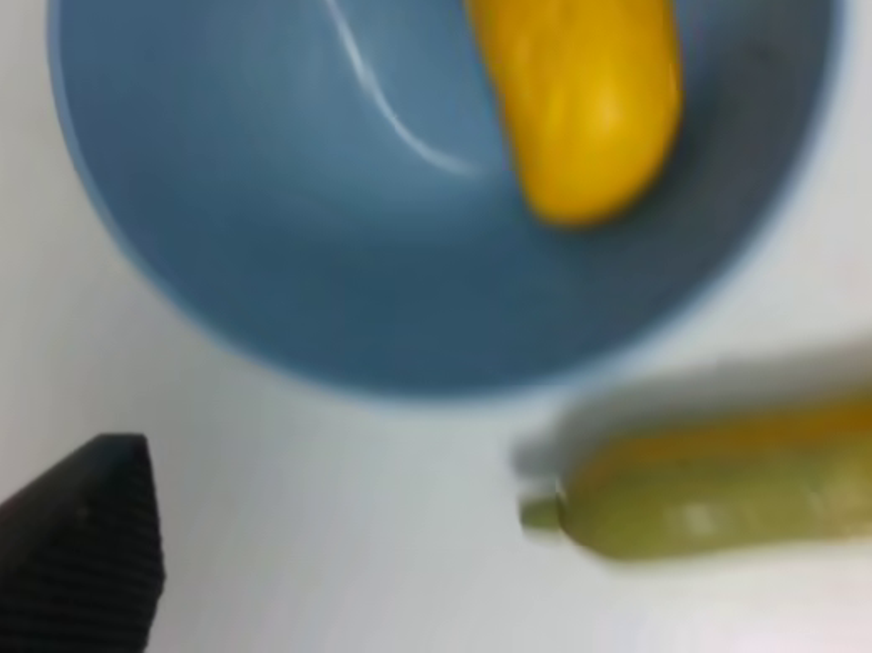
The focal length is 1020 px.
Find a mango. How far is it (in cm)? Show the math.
Position in the image: (574, 25)
Opposite edges: (480, 51), (672, 11)
Apparent span = √((672 − 480)² + (51 − 11)²) = 196 px
Actual span ≈ 5.6 cm
Distance = focal length × actual span / apparent span = 1020 × 5.6 / 196 = 29.1 cm
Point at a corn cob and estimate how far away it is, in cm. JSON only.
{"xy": [787, 479], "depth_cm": 30.8}
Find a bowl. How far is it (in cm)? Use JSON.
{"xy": [203, 183], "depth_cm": 30.4}
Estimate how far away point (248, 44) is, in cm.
33.0
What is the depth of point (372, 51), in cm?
34.0
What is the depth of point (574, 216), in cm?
29.1
